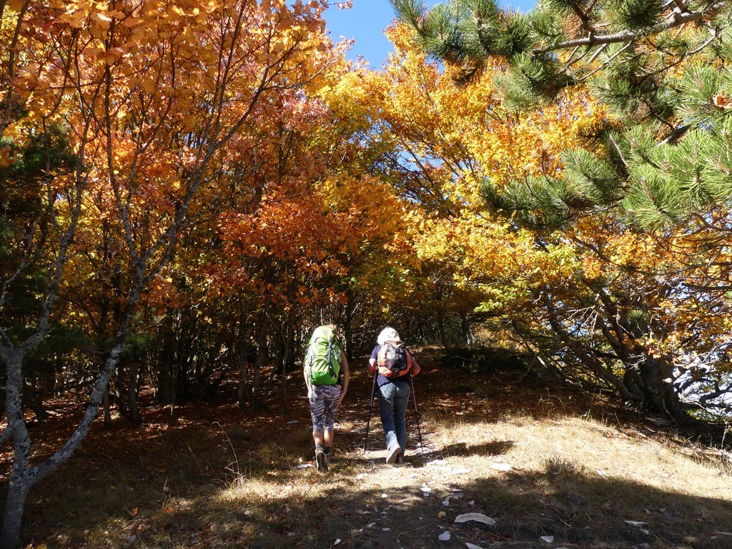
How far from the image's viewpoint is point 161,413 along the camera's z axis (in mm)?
9875

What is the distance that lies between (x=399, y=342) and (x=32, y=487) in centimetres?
519

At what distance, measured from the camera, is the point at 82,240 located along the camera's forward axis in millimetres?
7008

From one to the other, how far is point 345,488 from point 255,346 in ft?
29.0

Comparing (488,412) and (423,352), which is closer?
(488,412)

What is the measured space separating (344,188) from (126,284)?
4.21 m

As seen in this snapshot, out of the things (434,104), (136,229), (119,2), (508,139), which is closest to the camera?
(119,2)

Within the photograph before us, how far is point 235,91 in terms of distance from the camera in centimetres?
842

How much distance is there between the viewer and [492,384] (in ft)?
43.0

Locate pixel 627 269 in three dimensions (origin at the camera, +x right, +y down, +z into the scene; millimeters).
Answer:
(3994, -71, 7062)

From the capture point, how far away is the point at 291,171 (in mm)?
9656

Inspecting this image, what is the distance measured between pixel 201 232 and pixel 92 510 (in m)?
5.24

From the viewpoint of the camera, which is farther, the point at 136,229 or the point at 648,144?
the point at 136,229

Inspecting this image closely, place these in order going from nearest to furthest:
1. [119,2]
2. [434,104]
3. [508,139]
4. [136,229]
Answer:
[119,2] → [136,229] → [508,139] → [434,104]

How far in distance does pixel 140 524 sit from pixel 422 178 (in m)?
10.8

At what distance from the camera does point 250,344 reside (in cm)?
1272

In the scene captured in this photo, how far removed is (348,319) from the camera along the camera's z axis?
44.6 feet

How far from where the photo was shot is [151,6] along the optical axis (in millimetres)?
3539

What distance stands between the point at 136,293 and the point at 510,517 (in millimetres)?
4198

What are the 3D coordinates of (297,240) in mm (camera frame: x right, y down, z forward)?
(-1144, -569, 7738)

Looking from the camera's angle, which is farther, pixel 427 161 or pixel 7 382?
pixel 427 161

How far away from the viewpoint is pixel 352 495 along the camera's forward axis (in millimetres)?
4926

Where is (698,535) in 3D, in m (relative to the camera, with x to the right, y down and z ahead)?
(2.97, 2.33, 4.12)
